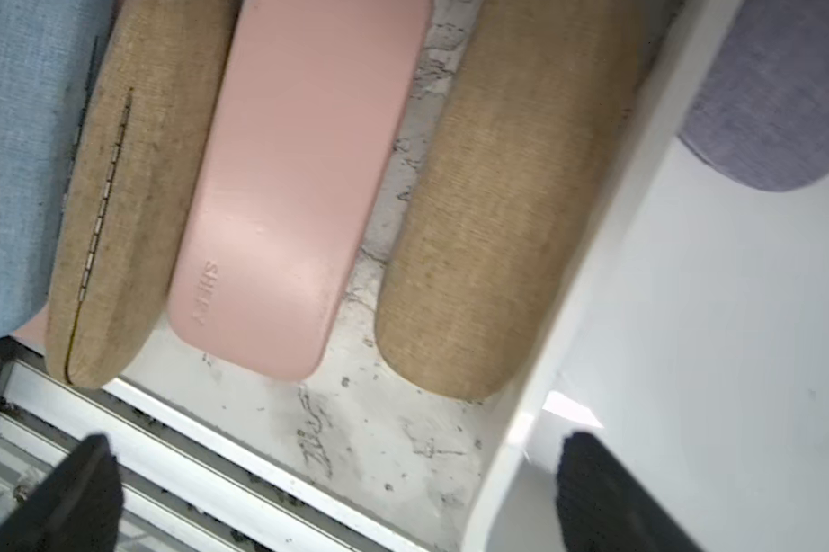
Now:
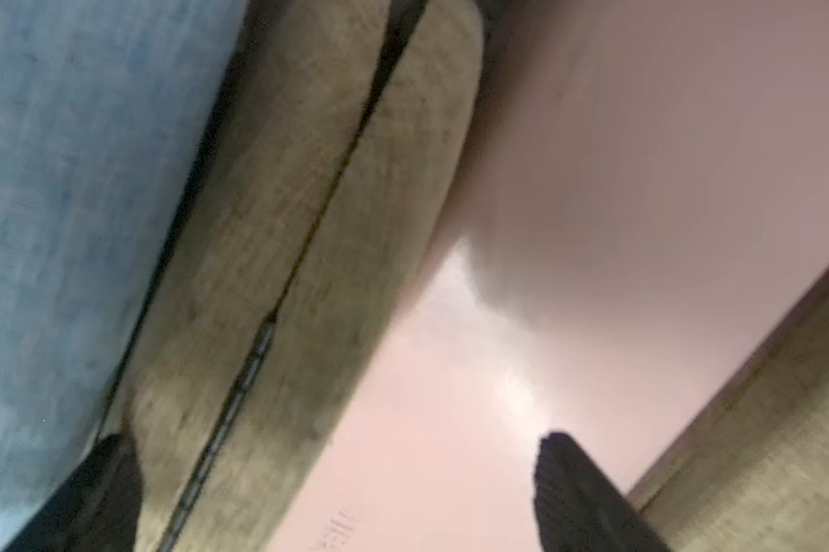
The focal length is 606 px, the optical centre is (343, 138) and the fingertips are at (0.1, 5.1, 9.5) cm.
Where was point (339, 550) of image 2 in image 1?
[209, 303]
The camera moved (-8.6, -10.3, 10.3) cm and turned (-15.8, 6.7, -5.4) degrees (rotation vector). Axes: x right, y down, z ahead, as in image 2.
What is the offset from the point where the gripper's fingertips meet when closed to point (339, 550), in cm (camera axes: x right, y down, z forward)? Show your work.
Same point in image 1: (209, 303)
Lens distortion: small
Without the rotation = (209, 303) rotated by (15.8, -6.7, 5.4) degrees = (131, 118)
Parallax in y = 118 - 550 = -432 px
Pixels from centre = 118 - 138 = -20 px
Depth = (focal length × move down - pixels from centre × move ahead) / parallax = (606 × (-10.3) - (-20) × 10.3) / (-432) = (-6241.8 - (-206)) / (-432) = -6035.8 / (-432) = 14.0 cm
Right of the camera ≈ -0.1 cm
Down from the camera ≈ 8.9 cm
From the fingertips = (right, down, depth) - fingertips = (-0.1, 8.9, 14.0) - (0.1, 5.1, 9.5) = (-0.2, 3.8, 4.5) cm
Is that point where the fingertips would close? no
